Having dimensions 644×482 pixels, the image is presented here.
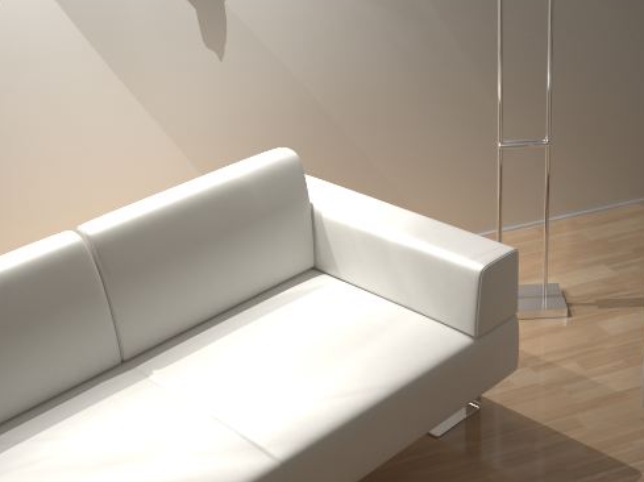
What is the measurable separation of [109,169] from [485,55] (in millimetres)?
1396

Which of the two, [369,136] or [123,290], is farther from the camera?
[369,136]

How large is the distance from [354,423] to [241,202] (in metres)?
0.76

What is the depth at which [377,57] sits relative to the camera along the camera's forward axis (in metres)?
3.99

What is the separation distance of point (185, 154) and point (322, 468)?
4.94 feet

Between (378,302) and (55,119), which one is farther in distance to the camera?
(55,119)

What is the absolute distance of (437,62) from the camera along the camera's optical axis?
4.08 metres

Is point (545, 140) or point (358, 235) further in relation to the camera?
point (545, 140)

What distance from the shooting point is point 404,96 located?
409 centimetres

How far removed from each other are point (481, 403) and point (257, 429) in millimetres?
954

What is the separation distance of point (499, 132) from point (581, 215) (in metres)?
1.04

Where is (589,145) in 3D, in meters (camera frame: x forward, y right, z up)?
(4.45, 1.05, 0.37)

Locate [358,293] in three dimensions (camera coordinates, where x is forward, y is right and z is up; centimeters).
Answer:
(329, 11, -15)

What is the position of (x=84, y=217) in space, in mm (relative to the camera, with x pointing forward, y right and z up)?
(3883, -787, 80)

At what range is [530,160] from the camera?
4386 mm

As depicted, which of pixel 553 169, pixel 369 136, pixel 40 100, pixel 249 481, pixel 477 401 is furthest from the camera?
pixel 553 169

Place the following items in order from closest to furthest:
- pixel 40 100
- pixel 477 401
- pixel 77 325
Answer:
pixel 77 325 < pixel 477 401 < pixel 40 100

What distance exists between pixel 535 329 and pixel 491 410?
19.1 inches

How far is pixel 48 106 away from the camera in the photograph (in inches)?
145

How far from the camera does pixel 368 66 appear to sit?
400 cm

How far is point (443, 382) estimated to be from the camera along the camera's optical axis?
9.81ft

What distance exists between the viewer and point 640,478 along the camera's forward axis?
310 centimetres

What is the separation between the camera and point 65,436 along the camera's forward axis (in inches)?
108
